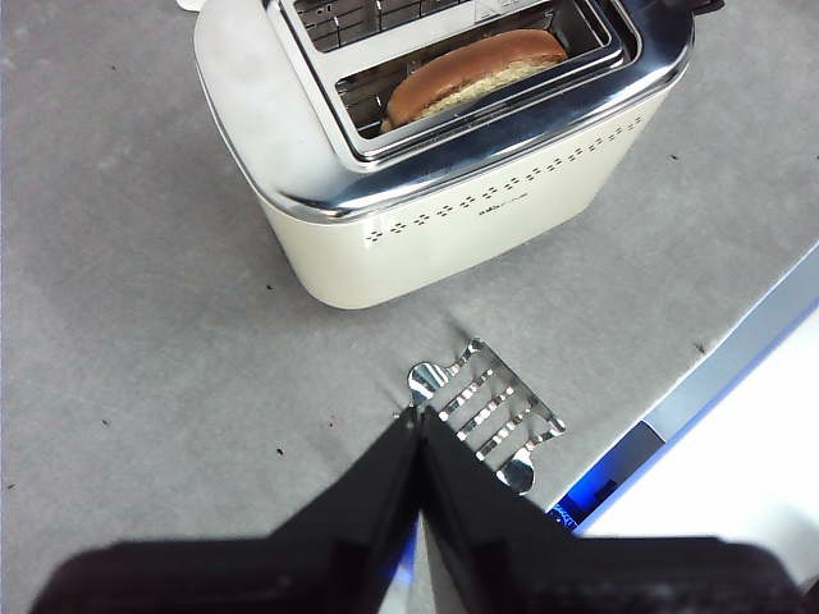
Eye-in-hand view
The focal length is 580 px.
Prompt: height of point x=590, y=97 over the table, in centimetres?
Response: Approx. 18.0 centimetres

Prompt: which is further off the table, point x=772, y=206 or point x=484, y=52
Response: Point x=484, y=52

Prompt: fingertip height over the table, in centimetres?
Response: Approx. 30.0 centimetres

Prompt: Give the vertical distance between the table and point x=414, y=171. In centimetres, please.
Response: Approx. 17.9 centimetres

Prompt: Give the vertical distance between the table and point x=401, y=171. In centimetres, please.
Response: Approx. 17.9 centimetres

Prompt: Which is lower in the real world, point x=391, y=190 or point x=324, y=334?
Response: Point x=324, y=334

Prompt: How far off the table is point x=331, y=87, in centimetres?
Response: Approx. 18.1 centimetres

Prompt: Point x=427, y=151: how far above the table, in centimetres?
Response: Approx. 18.0 centimetres

